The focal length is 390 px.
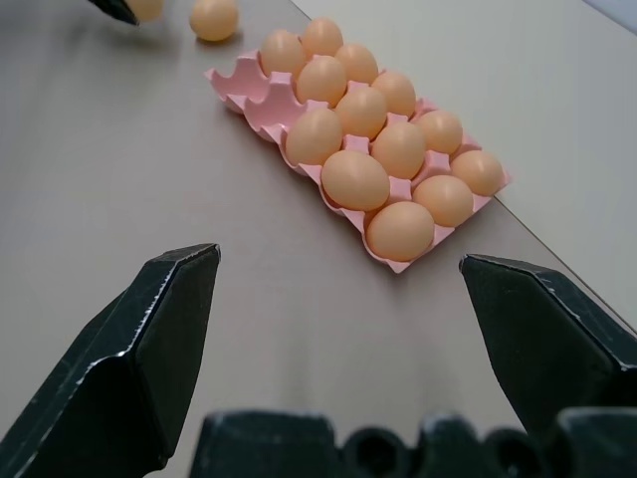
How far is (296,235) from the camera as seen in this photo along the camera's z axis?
287 mm

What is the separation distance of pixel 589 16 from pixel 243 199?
547 mm

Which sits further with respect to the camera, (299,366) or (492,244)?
(492,244)

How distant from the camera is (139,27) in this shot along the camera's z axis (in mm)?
386

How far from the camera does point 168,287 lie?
0.223ft

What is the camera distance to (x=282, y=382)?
0.759 ft

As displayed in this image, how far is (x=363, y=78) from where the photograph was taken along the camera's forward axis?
333mm

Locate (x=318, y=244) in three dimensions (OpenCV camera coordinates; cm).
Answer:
(0.3, 0.5, 28.5)

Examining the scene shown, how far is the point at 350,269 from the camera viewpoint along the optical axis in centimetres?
27.8

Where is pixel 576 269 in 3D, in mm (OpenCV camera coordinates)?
(201, 25, 297)

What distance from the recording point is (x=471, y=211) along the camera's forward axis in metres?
0.27

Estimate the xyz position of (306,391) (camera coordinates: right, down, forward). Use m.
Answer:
(-0.004, 0.091, 0.230)

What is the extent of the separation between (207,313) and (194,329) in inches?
0.46

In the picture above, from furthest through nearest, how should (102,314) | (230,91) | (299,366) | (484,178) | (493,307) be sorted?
(230,91) > (484,178) > (299,366) > (493,307) > (102,314)

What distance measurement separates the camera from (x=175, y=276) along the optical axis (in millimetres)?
71

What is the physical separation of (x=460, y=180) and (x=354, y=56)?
14.3cm

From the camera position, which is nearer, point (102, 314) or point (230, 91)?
point (102, 314)

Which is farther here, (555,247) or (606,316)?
(555,247)

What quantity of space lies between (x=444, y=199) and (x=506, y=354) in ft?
0.66

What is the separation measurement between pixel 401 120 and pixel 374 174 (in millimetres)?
76

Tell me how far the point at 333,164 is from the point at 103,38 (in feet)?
0.90

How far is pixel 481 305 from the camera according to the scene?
0.310 ft

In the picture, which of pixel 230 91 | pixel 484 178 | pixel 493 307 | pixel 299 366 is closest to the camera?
pixel 493 307
